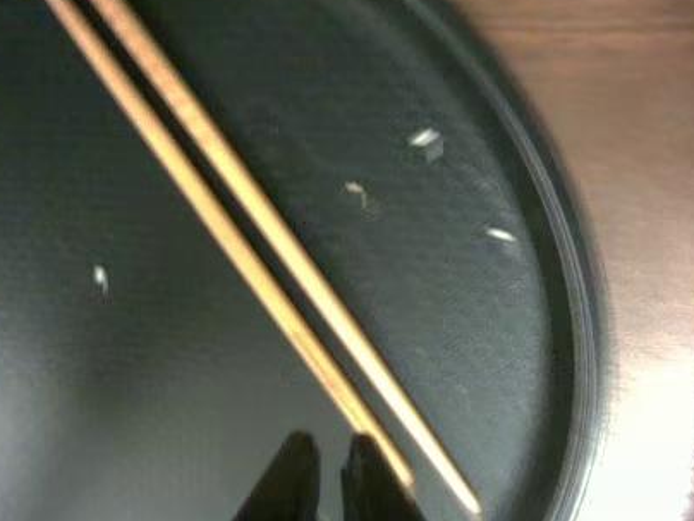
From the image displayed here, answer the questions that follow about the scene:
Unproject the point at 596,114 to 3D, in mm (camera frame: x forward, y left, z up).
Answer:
(180, -80, 47)

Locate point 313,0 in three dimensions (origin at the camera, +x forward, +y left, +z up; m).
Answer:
(0.180, 0.011, 0.085)

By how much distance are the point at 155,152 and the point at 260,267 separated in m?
0.058

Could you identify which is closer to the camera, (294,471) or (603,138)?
(294,471)

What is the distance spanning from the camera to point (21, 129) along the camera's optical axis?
21.1cm

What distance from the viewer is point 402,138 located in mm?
187

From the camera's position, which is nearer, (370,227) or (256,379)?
(370,227)

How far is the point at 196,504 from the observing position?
9.68 inches

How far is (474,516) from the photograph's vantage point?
22.1 cm

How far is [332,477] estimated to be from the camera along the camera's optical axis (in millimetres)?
229

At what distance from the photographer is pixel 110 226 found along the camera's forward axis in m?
0.216

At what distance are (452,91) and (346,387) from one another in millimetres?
114

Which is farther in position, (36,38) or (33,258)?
(33,258)

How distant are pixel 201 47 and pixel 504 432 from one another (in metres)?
0.176

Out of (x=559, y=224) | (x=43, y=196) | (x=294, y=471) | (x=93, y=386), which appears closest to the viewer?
(x=294, y=471)

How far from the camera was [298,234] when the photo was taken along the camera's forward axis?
0.203 metres

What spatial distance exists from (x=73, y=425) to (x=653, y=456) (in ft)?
0.783

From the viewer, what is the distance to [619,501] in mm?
214

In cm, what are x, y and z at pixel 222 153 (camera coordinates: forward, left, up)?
(19.8, 4.5, 3.8)

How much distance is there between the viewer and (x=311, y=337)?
8.34 inches

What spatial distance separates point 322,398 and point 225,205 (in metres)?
0.083

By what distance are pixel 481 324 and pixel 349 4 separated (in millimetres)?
117

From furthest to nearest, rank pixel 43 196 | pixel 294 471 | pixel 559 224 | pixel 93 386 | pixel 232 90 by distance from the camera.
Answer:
pixel 93 386
pixel 43 196
pixel 232 90
pixel 559 224
pixel 294 471
